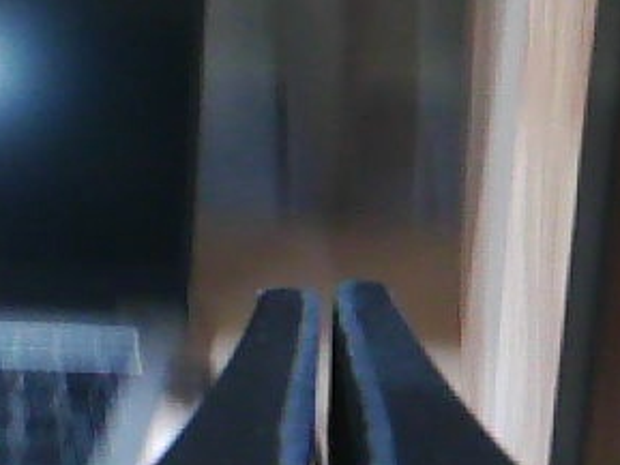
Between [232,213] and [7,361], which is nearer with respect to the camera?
[7,361]

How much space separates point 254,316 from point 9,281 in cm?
44.8

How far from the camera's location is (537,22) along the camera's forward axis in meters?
0.267

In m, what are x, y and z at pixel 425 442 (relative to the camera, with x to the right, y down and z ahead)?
(0.009, 0.016, 0.087)

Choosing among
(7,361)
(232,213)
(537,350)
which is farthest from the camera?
(232,213)

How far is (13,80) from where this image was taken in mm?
525

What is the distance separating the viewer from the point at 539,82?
0.902ft

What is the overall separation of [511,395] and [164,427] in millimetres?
176

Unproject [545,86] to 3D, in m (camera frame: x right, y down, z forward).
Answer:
(0.062, -0.038, 0.275)

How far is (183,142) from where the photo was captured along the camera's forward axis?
1.714ft

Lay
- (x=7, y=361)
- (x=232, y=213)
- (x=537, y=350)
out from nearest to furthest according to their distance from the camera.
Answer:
(x=537, y=350) < (x=7, y=361) < (x=232, y=213)

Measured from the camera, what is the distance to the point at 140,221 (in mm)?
527

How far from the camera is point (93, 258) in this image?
1.742ft

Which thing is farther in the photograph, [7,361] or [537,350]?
[7,361]

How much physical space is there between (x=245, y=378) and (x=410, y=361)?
0.050ft

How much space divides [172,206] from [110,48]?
84 millimetres

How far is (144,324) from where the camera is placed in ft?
1.659

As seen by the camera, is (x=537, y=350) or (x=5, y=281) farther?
(x=5, y=281)

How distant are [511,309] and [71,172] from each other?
0.906 feet

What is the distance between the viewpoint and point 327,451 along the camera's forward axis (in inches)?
4.49

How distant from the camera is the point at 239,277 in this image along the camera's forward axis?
56.1 cm

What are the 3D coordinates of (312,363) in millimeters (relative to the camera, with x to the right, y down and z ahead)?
(0, 12, 99)

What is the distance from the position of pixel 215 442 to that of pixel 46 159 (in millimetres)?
462
